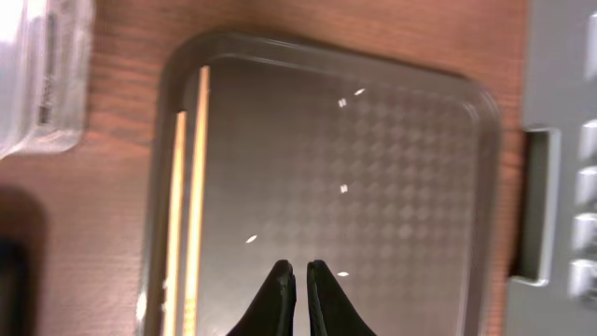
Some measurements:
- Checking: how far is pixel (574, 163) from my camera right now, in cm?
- That's 26.5 cm.
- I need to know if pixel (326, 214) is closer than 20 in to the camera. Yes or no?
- yes
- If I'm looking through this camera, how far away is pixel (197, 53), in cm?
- I'd estimate 22.2 cm.
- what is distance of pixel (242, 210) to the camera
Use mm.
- I'd estimate 234 mm.
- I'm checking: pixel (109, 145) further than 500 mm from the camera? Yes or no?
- no
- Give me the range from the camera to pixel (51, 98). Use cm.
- The depth is 15.4 cm.
